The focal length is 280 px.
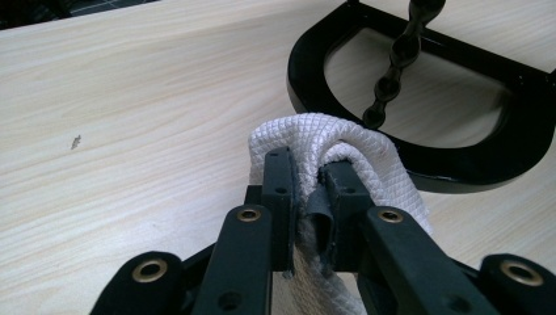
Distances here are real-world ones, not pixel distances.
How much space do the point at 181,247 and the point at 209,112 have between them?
0.131 meters

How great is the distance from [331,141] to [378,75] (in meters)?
0.242

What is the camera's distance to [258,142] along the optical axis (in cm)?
13.1

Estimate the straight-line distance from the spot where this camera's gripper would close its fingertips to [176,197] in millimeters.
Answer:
144

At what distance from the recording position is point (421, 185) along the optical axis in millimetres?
232

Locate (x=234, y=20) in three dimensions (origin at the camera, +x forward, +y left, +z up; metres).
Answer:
(0.373, 0.056, 0.180)

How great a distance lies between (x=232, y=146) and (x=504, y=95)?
30.1 cm

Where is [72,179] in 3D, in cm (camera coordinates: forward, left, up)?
(22.7, 16.4, -1.8)

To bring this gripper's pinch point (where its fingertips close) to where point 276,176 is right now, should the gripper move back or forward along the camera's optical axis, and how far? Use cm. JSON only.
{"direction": "back", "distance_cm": 2.4}

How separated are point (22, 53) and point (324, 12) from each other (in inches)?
14.56

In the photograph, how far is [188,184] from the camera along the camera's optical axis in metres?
0.229

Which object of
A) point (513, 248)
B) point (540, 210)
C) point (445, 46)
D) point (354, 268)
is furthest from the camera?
point (445, 46)

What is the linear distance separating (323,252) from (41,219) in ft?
0.730

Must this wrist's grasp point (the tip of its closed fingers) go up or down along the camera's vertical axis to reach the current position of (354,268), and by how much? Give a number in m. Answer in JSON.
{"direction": "down", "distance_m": 0.025}

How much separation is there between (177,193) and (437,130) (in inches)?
9.62

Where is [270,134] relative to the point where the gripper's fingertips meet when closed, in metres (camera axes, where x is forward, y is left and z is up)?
(0.014, 0.013, 0.017)

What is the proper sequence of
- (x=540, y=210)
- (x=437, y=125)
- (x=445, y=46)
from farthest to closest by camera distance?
(x=445, y=46)
(x=437, y=125)
(x=540, y=210)

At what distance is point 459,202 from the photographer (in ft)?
0.752

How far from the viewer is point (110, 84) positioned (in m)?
0.293

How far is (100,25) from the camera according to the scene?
0.354 meters

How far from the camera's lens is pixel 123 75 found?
0.989 feet

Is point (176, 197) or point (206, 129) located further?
point (206, 129)

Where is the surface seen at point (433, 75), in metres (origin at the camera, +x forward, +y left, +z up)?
(0.321, -0.179, 0.093)

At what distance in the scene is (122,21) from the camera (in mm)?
361

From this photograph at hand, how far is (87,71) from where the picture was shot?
304mm

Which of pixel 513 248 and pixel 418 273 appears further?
pixel 513 248

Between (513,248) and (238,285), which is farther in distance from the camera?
(513,248)
